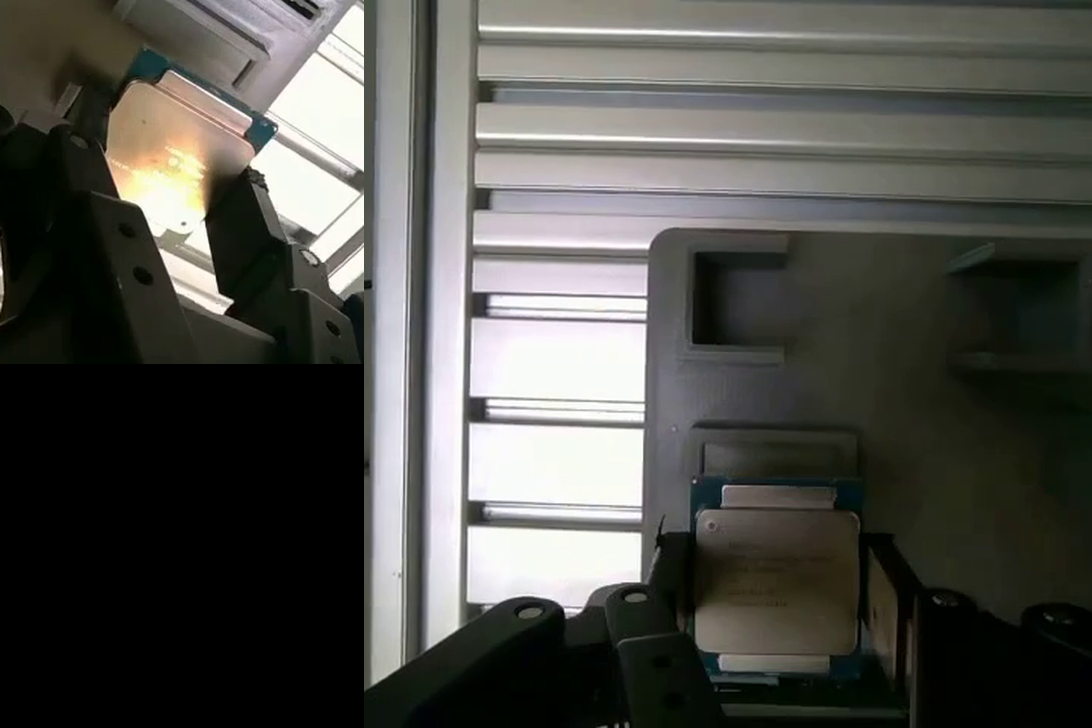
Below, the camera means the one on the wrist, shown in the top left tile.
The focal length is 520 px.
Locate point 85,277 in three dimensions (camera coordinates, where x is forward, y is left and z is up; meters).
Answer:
(0.078, 0.015, -0.015)

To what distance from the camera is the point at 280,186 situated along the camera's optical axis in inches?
9.61

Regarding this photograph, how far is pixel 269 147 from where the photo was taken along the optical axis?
0.761 feet

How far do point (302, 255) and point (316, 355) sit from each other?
39 millimetres

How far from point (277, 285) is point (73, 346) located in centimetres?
5.5

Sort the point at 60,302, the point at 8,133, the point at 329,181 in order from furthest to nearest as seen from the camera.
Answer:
the point at 329,181
the point at 8,133
the point at 60,302

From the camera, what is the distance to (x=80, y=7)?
184mm

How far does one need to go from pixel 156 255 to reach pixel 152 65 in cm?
6.1

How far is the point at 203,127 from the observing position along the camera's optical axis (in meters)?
0.140

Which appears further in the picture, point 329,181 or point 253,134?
point 329,181

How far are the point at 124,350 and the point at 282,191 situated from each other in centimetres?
18.9

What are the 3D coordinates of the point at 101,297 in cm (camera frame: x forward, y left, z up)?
(7.3, 1.1, -1.6)

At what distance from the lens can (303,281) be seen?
112 millimetres

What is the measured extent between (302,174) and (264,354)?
0.161 m

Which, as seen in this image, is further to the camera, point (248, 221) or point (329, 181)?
point (329, 181)

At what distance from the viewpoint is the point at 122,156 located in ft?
0.463

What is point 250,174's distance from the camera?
147 millimetres

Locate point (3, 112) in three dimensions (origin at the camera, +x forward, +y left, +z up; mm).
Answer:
(110, 39, 15)

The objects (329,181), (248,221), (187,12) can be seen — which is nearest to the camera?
(248,221)

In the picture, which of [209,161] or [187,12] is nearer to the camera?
[209,161]

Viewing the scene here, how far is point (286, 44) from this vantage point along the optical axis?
0.197 meters

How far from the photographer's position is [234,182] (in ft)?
0.492
